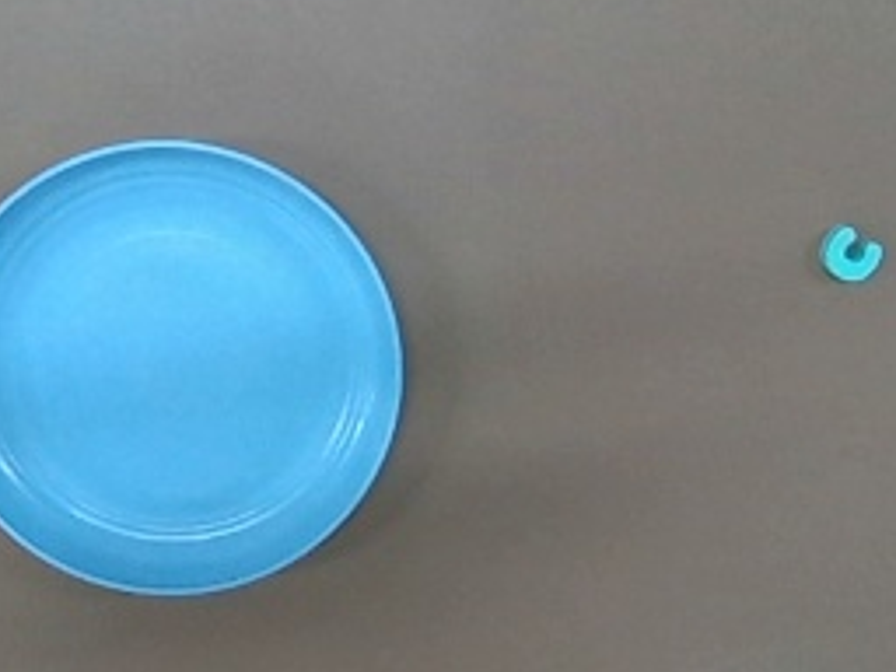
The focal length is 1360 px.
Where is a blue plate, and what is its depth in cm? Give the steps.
Pixel: (166, 355)
Endpoints: (168, 145), (168, 593)
Apparent span = 593 − 145 = 448 px
Actual span ≈ 19.8 cm
Distance from the camera = focal length × actual span ÷ apparent span = 1360 × 19.8 ÷ 448 = 60.1 cm
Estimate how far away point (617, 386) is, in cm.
61.6
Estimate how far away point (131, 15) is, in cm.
56.6
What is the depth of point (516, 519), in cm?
62.7
